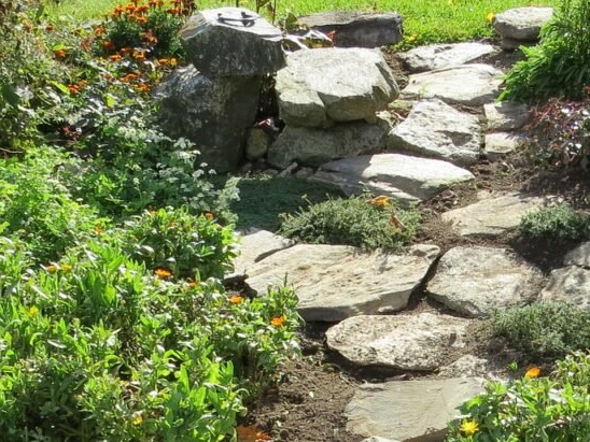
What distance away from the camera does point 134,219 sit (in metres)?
5.02

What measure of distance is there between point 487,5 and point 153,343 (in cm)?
610

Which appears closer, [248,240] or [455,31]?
[248,240]

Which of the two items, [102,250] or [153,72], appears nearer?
[102,250]

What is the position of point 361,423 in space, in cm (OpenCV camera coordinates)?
(24, 74, 387)

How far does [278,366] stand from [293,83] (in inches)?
113

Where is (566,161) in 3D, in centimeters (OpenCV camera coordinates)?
(147, -33, 572)

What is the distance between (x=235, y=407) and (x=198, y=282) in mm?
1245

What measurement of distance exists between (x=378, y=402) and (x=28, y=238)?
5.60 ft

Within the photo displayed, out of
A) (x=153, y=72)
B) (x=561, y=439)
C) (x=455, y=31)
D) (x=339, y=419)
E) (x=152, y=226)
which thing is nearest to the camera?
(x=561, y=439)

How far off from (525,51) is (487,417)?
14.5 feet

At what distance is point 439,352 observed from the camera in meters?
4.32

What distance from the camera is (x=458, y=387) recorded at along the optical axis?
4.01 metres

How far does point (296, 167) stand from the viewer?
647 cm

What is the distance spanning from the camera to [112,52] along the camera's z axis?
7583 millimetres

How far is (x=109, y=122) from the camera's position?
6232 millimetres

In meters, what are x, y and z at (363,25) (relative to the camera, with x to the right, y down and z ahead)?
(0.53, -1.46, 8.23)

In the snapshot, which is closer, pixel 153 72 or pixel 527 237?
pixel 527 237

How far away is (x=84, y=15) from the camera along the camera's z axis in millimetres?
9243

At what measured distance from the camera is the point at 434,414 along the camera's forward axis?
384 centimetres

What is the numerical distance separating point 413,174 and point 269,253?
45.5 inches

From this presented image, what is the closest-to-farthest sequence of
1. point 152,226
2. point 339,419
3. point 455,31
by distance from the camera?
1. point 339,419
2. point 152,226
3. point 455,31

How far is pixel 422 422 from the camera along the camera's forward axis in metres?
3.80
